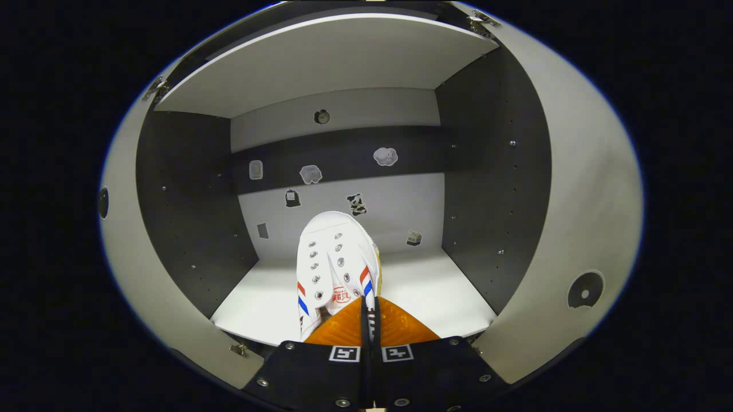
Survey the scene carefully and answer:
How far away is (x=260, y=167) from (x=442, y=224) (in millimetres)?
470

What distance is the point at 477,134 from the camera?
21.9 centimetres

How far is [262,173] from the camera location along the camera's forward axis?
369mm

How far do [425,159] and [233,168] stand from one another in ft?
1.51

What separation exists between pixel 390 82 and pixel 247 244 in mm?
551

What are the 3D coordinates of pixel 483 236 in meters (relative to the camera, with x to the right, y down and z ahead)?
(0.186, 0.047, 0.250)

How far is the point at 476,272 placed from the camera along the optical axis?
27.1cm

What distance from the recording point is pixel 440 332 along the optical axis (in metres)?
0.20

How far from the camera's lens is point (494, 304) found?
0.20 m

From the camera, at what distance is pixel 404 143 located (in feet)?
1.20

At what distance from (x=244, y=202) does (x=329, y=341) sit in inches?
17.25

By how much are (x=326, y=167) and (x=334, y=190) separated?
2.29 inches

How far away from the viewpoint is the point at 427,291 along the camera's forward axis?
0.30 meters

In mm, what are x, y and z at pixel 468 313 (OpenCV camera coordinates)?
(168, 195, 224)

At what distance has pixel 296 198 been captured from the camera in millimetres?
395

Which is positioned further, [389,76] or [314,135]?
[314,135]

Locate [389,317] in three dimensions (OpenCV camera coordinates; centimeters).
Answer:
(1.4, 7.9, 10.0)

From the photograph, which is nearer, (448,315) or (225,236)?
(448,315)

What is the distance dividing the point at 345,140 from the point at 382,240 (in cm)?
27.7

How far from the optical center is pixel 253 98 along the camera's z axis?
0.25 m

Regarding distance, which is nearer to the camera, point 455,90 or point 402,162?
point 455,90
